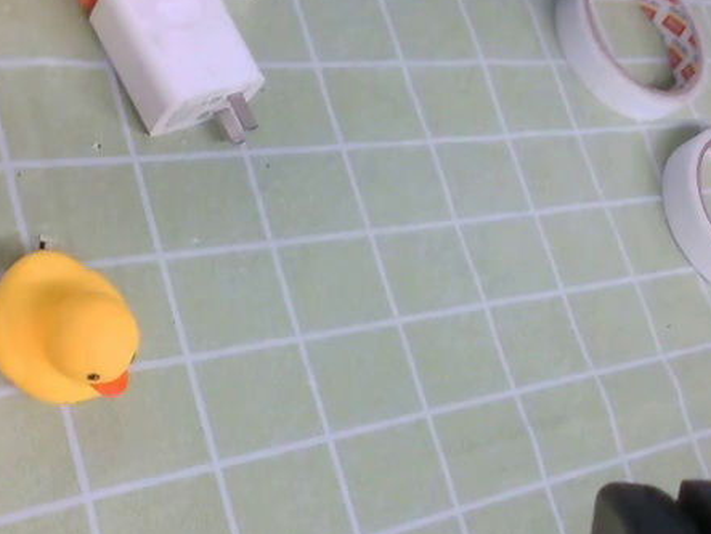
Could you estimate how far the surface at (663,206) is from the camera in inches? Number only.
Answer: 20.1
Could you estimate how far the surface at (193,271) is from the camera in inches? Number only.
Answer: 14.1
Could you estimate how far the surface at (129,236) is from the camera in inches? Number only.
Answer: 13.7
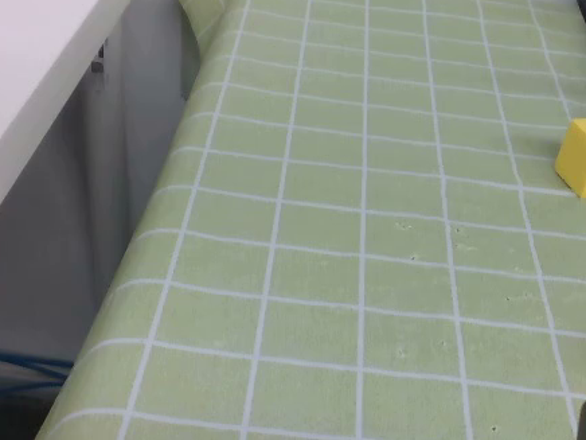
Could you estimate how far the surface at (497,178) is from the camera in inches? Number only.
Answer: 19.7
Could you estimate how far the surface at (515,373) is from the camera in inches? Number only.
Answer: 14.7
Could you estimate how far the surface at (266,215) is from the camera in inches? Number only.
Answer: 17.7
